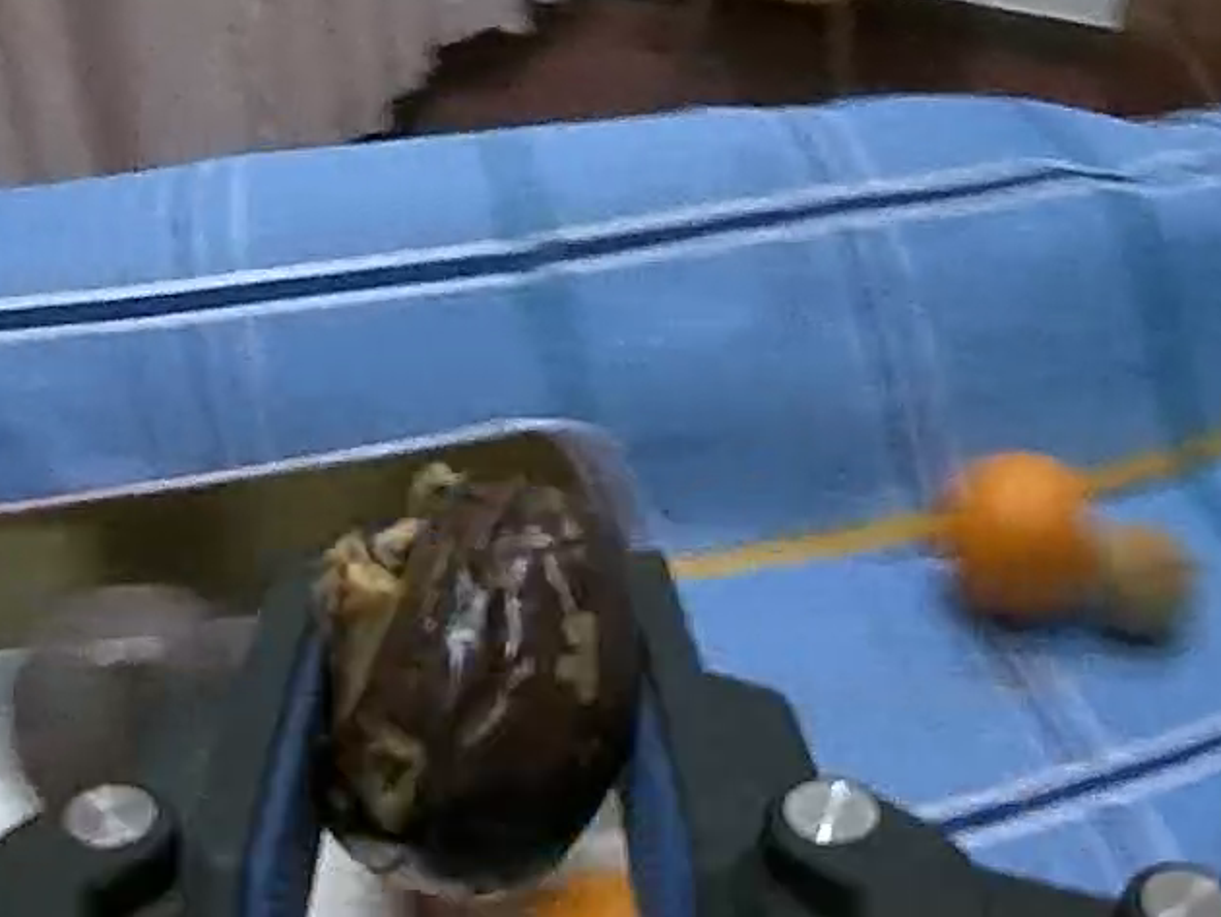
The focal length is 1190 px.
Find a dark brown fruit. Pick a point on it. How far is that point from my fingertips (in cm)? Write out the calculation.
Where the fingertips would meet: at (470, 602), depth ≈ 13.1 cm
Dark brown fruit: at (479, 675), depth ≈ 9.2 cm
Forward = object depth − fingertip depth = 9.2 − 13.1 = -3.9 cm
Right of the fingertips ≈ 0.1 cm
Down from the fingertips ≈ -0.4 cm
Total distance = √(forward² + right² + down²) = √((-3.9)² + 0.1² + (-0.4)²) = 3.9 cm
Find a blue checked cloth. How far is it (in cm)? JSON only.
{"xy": [702, 326], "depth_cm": 27.2}
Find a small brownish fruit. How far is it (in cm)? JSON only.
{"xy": [1142, 578], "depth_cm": 22.2}
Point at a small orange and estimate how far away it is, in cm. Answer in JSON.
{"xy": [1022, 530], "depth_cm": 22.8}
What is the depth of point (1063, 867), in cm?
18.5
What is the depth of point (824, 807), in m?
0.078
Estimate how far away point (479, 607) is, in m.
0.095
